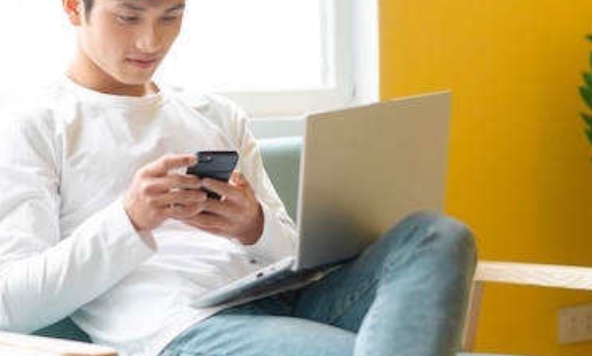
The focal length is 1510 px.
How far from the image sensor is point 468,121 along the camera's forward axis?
3.49 meters

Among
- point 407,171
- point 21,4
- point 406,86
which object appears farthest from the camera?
point 406,86

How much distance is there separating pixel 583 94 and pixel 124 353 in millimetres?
1667

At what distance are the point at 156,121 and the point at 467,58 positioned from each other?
1183 millimetres

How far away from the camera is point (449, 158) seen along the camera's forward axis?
11.2 ft

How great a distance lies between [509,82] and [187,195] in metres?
1.56

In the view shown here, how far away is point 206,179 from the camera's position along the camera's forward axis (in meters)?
2.21

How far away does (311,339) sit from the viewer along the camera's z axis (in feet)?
6.73

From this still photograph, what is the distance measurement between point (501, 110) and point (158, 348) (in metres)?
1.59

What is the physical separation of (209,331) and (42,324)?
267 millimetres

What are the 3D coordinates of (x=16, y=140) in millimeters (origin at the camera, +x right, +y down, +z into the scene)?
(-425, -56, 2298)

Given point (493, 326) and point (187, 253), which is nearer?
point (187, 253)

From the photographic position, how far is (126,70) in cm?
241

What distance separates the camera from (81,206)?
7.71ft

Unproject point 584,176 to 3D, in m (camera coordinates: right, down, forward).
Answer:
(0.73, 0.00, 3.80)

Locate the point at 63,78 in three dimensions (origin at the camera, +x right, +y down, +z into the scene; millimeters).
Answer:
(-380, -163, 2461)

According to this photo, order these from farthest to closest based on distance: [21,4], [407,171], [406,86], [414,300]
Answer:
[406,86]
[21,4]
[407,171]
[414,300]

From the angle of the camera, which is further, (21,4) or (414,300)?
(21,4)

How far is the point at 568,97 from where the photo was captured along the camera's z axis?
12.3ft

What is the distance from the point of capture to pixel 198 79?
3101 millimetres

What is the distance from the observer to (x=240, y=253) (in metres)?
2.41

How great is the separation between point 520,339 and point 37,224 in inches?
67.4
